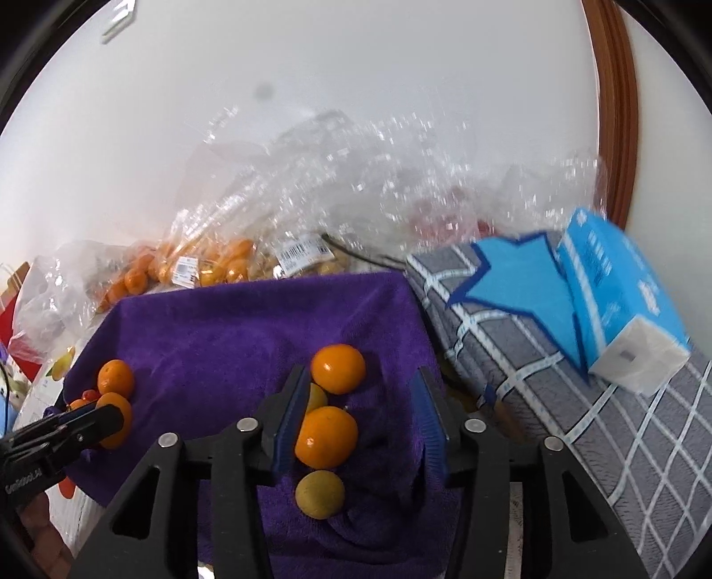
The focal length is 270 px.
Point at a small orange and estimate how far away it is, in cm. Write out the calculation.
Location: (338, 369)
Edge pixels: (332, 345), (344, 393)
Span in the image = √((344 − 332)² + (393 − 345)²) = 49 px
Physical span ≈ 3.1 cm
Distance = focal length × physical span / span in the image = 270 × 3.1 / 49 = 17.1 cm
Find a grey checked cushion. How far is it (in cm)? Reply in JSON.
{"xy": [579, 401], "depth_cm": 10.5}
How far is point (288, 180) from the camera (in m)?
0.302
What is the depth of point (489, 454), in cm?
6.1
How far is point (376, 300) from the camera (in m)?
0.204
